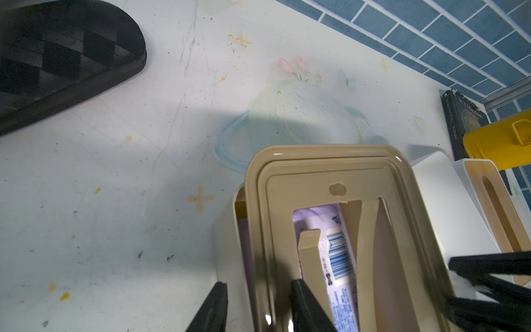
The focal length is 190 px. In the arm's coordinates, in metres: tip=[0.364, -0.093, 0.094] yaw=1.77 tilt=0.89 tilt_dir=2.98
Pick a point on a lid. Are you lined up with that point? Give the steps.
Lid: at (299, 176)
Spot straight below the gripper: (259, 283)
Offset right in the picture ≈ 0.022 m
Offset up in the picture ≈ 0.054 m
Picture right, in the arm's axes = (cos(yaw), sin(yaw)) = (cos(1.77), sin(1.77)) = (-0.198, 0.980)
Picture up, in the arm's axes = (-sin(yaw), cos(yaw)) = (-0.980, -0.198)
Move = offset right × picture right + offset up × picture up = 0.022 × (-0.198, 0.980) + 0.054 × (-0.980, -0.198) = (-0.057, 0.011) m
Target = tip + move = (0.364, -0.093) + (-0.057, 0.011) = (0.307, -0.082) m
Length of the move = √((-0.057)² + 0.011²) = 0.058 m
Lined up (within 0.02 m)? 0.058 ≥ 0.02, so no
